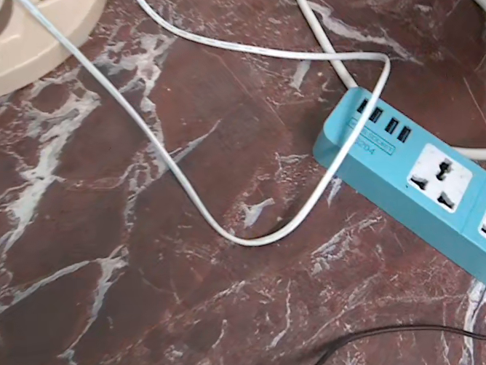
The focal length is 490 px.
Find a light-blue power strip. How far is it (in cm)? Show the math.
Pixel: (426, 185)
Edge pixels: (428, 242), (482, 168)
Span in pixels = sqrt((482 - 428)^2 + (242 - 168)^2) = 92 px
Real span: about 5.7 cm
Distance = focal length * real span / span in pixels = 490 * 5.7 / 92 = 30.4 cm
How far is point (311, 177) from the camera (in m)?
0.334
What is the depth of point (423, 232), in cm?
31.7
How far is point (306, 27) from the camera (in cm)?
39.9
